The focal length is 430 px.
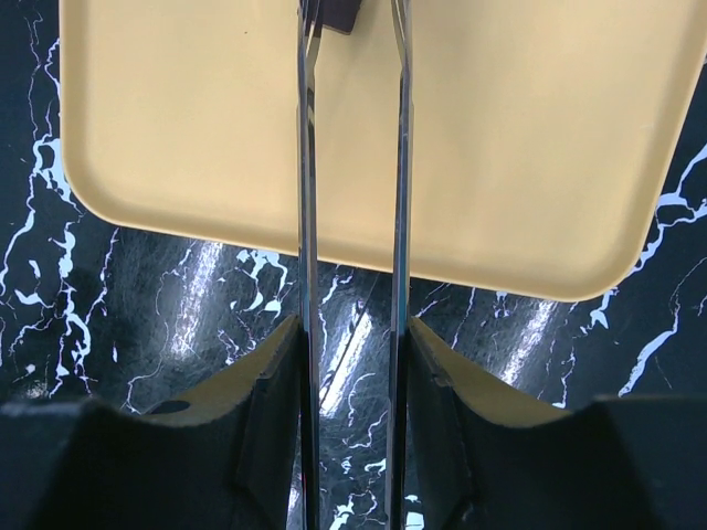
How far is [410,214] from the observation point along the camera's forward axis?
0.232 meters

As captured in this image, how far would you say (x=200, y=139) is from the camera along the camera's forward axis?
23.0 centimetres

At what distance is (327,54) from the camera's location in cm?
21.7

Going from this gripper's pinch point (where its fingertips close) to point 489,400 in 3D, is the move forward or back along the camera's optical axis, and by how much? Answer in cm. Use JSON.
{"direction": "back", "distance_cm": 7.2}

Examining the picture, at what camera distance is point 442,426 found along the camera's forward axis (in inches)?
3.22

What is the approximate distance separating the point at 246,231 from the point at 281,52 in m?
0.094

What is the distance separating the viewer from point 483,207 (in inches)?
9.07

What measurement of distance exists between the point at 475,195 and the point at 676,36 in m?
0.118

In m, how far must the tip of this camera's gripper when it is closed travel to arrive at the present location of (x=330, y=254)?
0.092

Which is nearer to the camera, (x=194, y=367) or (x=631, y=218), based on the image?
(x=631, y=218)

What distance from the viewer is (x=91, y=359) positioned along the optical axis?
270 mm

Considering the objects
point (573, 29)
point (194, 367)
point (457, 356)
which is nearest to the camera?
point (457, 356)

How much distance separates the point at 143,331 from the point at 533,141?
24.8cm

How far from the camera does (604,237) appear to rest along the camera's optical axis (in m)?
0.229

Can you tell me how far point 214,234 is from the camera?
237 mm

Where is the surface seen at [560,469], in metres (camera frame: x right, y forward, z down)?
(0.020, 0.042, 0.020)

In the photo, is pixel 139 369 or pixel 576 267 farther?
pixel 139 369

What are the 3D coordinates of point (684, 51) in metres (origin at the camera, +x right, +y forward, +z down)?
(0.156, 0.204, -0.104)

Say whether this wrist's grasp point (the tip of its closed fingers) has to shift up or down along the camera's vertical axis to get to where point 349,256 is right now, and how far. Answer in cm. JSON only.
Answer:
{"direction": "up", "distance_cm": 2.6}

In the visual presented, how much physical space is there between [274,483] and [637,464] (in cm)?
8.3

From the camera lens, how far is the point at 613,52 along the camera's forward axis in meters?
0.209

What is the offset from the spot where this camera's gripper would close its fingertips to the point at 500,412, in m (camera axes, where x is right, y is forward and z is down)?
(0.025, -0.081, 0.003)

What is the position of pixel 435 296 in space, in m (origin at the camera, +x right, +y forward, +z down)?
(0.044, 0.246, 0.015)

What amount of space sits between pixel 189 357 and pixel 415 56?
0.702 feet

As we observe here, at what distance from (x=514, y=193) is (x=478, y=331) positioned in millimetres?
80

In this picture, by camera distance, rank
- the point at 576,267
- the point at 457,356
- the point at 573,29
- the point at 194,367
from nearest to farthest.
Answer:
1. the point at 457,356
2. the point at 573,29
3. the point at 576,267
4. the point at 194,367

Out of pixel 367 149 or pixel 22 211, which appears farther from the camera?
pixel 22 211
